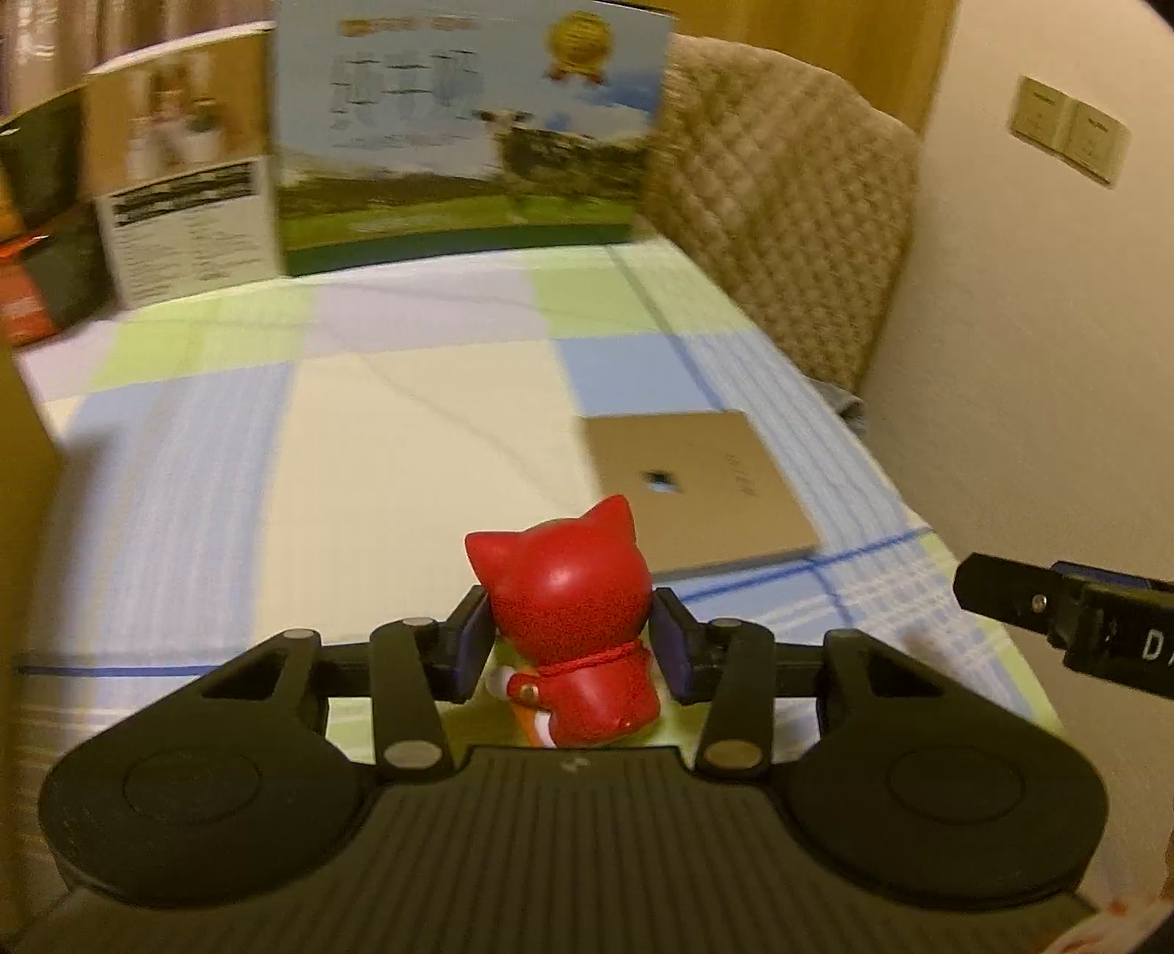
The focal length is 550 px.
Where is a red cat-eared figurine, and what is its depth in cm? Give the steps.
Position in the image: (569, 588)
Edges: (509, 641), (648, 610)
Span in pixels = √((648 - 509)² + (641 - 610)²) = 142 px
Real span ≈ 3.6 cm
Distance = focal length × real span / span in pixels = 550 × 3.6 / 142 = 13.9 cm
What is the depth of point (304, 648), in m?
0.086
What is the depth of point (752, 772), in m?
0.057
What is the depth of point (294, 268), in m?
0.327
